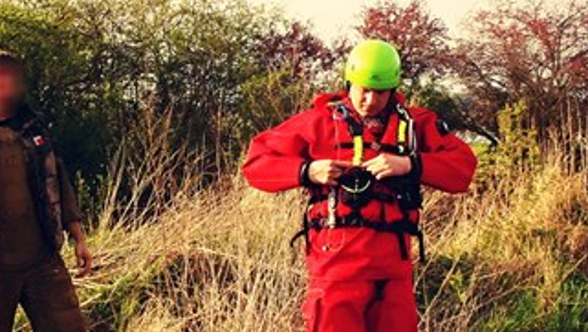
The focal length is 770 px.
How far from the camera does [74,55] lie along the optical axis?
12627mm

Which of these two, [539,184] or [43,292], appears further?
[539,184]

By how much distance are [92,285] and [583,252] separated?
14.1 feet

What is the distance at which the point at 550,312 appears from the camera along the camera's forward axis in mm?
5905

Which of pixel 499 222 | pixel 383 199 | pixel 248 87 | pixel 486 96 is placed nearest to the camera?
pixel 383 199

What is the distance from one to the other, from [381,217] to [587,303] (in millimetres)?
3499

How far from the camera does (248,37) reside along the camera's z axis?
15174 mm

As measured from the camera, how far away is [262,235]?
20.5ft

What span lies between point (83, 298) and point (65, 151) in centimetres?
580

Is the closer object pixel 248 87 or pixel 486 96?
pixel 248 87

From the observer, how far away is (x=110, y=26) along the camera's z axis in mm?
14162

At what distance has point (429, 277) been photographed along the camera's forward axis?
248 inches

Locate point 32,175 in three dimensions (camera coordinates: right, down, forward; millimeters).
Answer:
(-1379, 53, 4203)

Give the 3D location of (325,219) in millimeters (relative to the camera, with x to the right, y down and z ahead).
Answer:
(137, 233, 3373)

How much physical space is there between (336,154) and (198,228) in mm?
3352

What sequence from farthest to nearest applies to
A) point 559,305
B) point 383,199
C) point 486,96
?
1. point 486,96
2. point 559,305
3. point 383,199

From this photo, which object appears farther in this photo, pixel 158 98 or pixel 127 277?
pixel 158 98

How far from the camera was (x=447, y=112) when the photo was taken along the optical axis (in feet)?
47.7

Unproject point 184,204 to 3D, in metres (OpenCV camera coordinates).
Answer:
(-0.95, 0.34, 6.80)

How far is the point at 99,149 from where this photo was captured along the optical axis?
11424mm

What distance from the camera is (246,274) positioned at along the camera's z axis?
538 cm

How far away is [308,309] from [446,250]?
3.54 meters

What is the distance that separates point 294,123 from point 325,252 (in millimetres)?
624
